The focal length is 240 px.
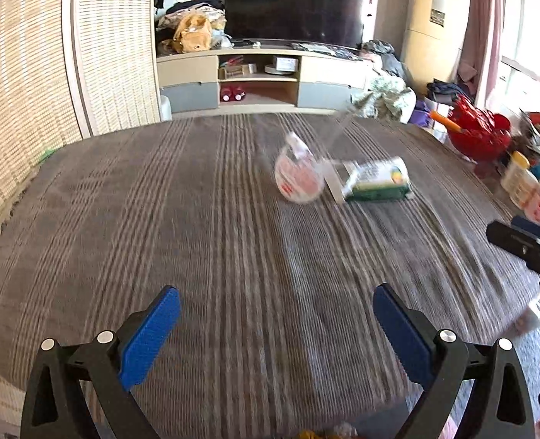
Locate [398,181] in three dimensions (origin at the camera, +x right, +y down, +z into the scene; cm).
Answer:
(16.4, -4.9, 27.0)

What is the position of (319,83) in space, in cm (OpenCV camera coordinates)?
(30.4, -85.8, 130.7)

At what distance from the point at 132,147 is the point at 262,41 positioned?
150.3 centimetres

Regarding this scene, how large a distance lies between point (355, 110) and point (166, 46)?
4.354ft

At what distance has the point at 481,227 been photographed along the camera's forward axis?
258 millimetres

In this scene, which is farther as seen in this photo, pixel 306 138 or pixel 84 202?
pixel 306 138

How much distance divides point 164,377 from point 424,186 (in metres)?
0.411

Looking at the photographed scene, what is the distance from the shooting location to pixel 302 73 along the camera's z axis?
4.107 ft

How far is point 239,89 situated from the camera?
139.2 centimetres

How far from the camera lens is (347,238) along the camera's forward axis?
23.8 centimetres

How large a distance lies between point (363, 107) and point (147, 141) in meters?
1.416

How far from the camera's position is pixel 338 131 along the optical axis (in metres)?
0.434

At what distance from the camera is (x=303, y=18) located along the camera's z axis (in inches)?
49.43

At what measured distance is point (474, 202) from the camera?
0.994 feet

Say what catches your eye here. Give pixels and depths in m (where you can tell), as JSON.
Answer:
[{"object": "red basket", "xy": [478, 136]}, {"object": "woven screen", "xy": [45, 67]}, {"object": "plaid tablecloth", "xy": [200, 222], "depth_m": 0.248}]

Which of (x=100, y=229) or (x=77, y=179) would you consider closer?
(x=100, y=229)

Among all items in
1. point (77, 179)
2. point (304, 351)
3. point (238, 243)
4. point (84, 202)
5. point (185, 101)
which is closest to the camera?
point (304, 351)

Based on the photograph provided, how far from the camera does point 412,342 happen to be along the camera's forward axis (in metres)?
0.066
